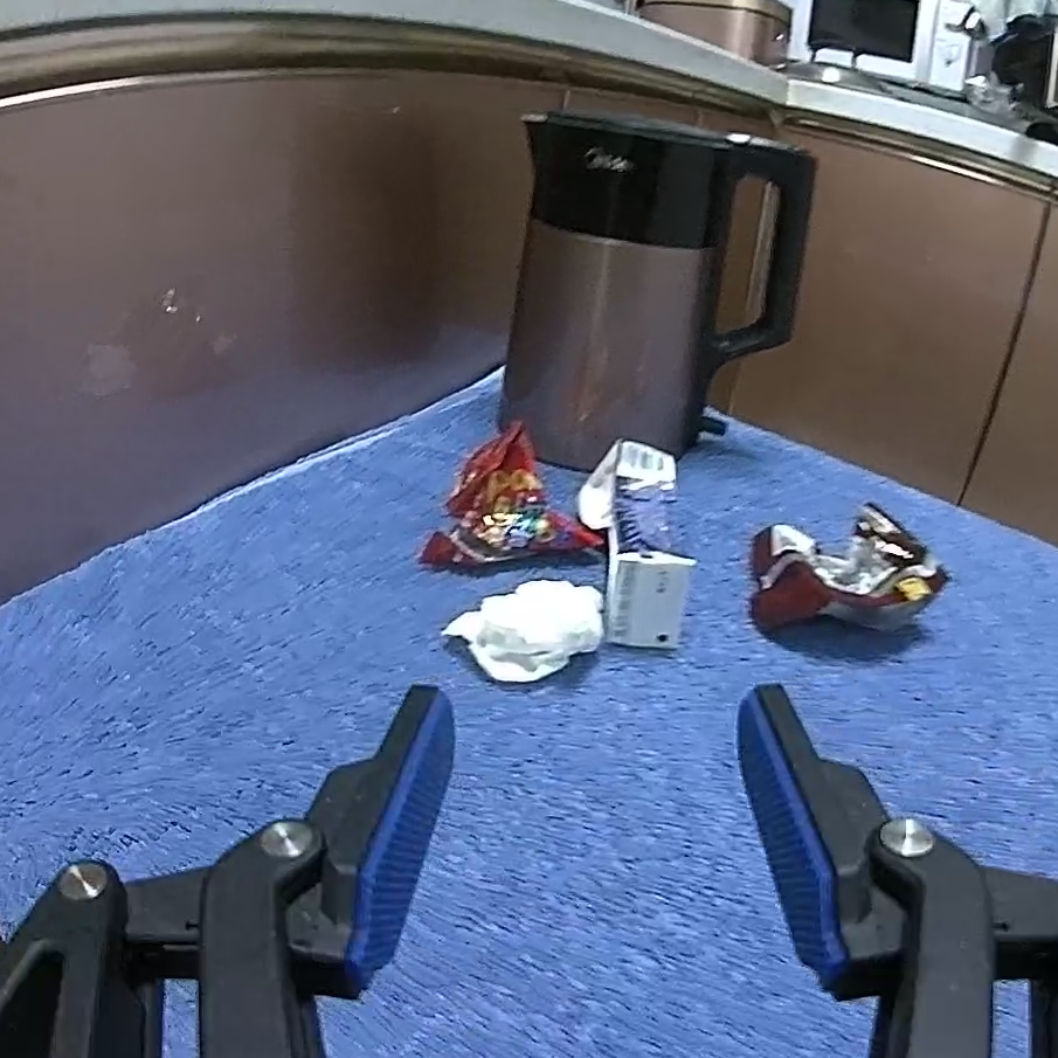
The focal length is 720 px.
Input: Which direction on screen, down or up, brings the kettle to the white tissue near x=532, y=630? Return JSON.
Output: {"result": "down"}
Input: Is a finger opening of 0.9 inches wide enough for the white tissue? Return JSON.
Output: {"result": false}
